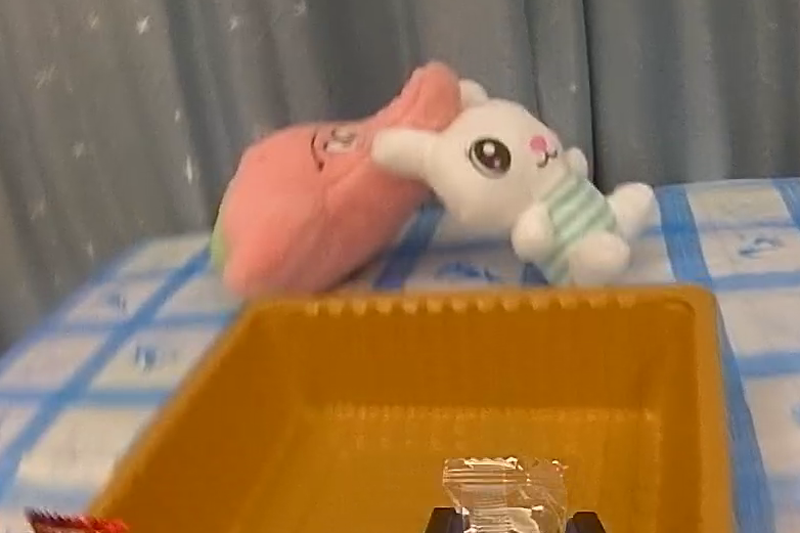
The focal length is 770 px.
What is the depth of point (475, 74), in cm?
68.0
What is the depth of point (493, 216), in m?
0.503
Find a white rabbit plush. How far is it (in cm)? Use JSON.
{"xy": [495, 167], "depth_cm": 49.4}
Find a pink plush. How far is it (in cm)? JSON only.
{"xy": [308, 209], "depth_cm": 53.1}
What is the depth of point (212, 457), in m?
0.372
